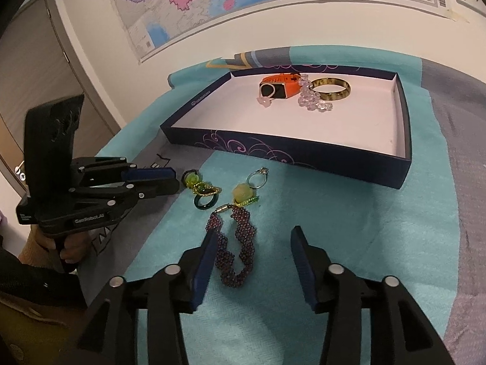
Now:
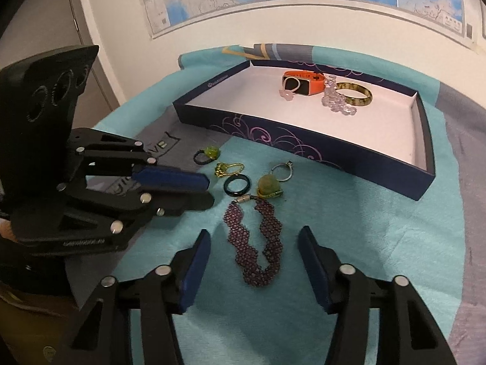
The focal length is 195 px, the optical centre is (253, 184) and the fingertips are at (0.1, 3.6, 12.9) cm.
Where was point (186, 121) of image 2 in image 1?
[174, 142]
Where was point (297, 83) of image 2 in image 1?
[272, 89]
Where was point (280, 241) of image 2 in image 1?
[253, 245]
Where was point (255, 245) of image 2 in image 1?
[232, 250]
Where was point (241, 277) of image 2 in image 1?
[220, 279]
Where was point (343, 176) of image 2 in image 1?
[316, 175]
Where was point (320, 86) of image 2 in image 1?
[296, 87]
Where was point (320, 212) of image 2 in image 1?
[291, 214]
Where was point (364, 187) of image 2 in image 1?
[338, 183]
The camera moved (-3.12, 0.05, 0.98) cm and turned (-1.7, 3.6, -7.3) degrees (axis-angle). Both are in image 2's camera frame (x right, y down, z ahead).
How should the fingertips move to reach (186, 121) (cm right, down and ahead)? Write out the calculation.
Same point in image 1: (174, 142)
Lens distortion: small
Without the rotation = (174, 142) rotated by (1.7, -3.6, 7.3) degrees = (165, 124)
Shift in x = 165 − 186 = -21 px
Pixels from centre = 165 − 253 = -88 px
Depth = (focal length × move right − pixels from centre × move ahead) ÷ shift = (195 × (-3.12) − (-88) × 0.98) ÷ (-21) = (-608.4 − (-86.24)) ÷ (-21) = -522.16 ÷ (-21) = 24.9 cm
Right of the camera ≈ -9.2 cm
Down from the camera ≈ -8.7 cm
From the fingertips = (right, down, depth) − fingertips = (-9.2, -8.7, 24.9) − (0.1, 3.6, 12.9) = (-9.3, -12.3, 12.0) cm
Between the fingers? no
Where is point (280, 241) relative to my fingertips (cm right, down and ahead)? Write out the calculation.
Same point in image 1: (253, 245)
Lens distortion: small
Without the rotation = (253, 245) rotated by (1.7, -3.6, 7.3) degrees = (233, 238)
Shift in x = 233 − 280 = -47 px
Pixels from centre = 233 − 253 = -20 px
Depth = (focal length × move right − pixels from centre × move ahead) ÷ shift = (195 × (-3.12) − (-20) × 0.98) ÷ (-47) = (-608.4 − (-19.6)) ÷ (-47) = -588.8 ÷ (-47) = 12.5 cm
Right of the camera ≈ 1.8 cm
Down from the camera ≈ 3.8 cm
From the fingertips = (right, down, depth) − fingertips = (1.8, 3.8, 12.5) − (0.1, 3.6, 12.9) = (1.7, 0.2, -0.4) cm
Between the fingers? yes
